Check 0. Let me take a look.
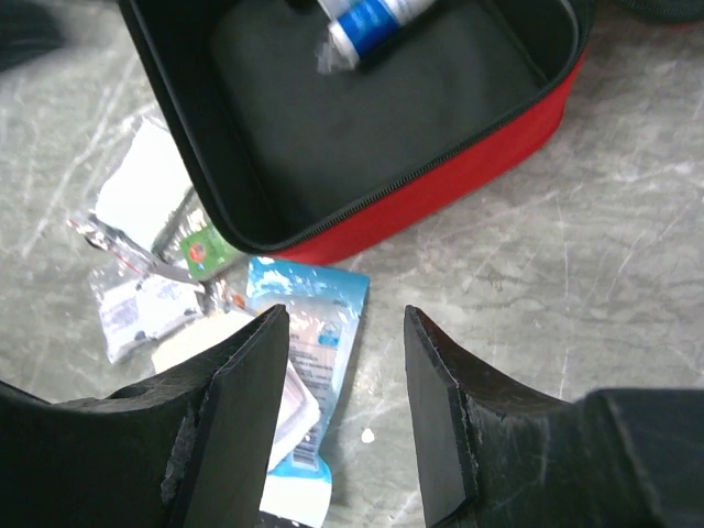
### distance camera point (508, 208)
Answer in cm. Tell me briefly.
Roughly 28.9 cm from the viewpoint.

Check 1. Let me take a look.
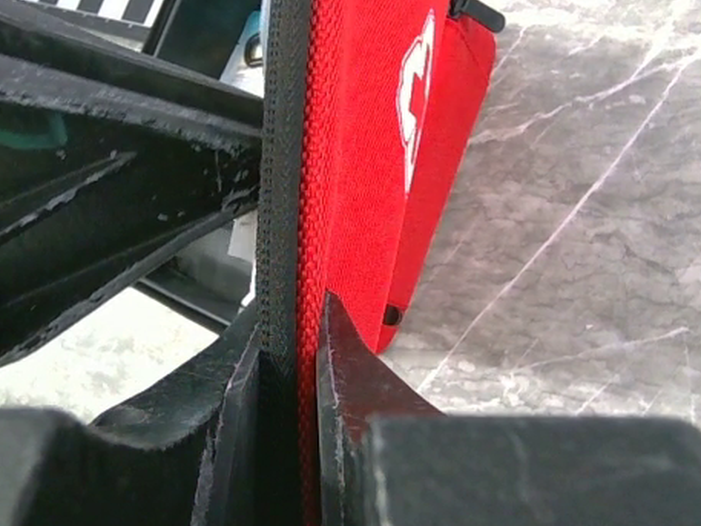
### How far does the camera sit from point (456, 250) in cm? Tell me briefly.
It's roughly 38.5 cm from the lens.

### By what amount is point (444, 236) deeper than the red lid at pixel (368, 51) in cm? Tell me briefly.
Just about 25.7 cm.

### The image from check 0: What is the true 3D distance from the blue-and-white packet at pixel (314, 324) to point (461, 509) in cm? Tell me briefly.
Approximately 24.4 cm.

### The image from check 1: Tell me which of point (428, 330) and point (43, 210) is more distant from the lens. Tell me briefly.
It's point (428, 330).

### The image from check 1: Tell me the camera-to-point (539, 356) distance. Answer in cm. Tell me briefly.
Around 35.4 cm.

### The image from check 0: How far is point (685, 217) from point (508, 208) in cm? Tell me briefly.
That's roughly 10.2 cm.

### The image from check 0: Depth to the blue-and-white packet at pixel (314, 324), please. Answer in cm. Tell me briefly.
I'd say 31.0 cm.

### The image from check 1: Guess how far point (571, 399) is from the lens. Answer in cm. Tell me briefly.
Somewhere near 34.3 cm.

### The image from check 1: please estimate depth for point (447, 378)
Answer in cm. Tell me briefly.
Point (447, 378) sits about 37.4 cm away.

